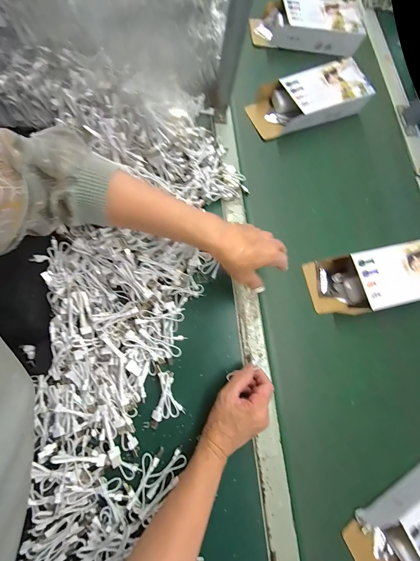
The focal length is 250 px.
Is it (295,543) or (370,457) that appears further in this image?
(370,457)

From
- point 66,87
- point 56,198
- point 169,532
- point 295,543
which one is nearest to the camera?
point 56,198

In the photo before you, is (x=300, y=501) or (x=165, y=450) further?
(x=300, y=501)

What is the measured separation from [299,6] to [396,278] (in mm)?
651

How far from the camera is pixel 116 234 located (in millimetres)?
380

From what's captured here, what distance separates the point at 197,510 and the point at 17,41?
0.678 metres

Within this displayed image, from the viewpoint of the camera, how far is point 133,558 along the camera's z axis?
258 mm

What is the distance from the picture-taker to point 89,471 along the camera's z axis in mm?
331

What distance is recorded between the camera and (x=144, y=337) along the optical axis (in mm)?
371

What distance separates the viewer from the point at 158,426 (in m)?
0.366

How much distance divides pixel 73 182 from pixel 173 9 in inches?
17.03

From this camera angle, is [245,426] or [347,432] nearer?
[245,426]

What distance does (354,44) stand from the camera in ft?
1.875

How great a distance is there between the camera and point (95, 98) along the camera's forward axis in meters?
0.376

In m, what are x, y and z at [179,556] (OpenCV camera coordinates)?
(-0.031, 0.280, 0.254)

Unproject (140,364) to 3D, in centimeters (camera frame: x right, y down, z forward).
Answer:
(-10.2, 12.2, 36.4)

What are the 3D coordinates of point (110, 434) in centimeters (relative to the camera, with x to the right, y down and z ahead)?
(-13.5, 20.9, 33.9)

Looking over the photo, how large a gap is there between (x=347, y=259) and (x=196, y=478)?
0.410 metres

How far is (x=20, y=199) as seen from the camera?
22.4cm

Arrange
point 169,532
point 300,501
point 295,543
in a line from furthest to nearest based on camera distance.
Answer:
point 300,501 > point 295,543 > point 169,532

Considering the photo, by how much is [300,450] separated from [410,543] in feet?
0.579

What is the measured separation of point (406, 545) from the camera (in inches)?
13.17

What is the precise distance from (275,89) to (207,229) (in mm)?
447
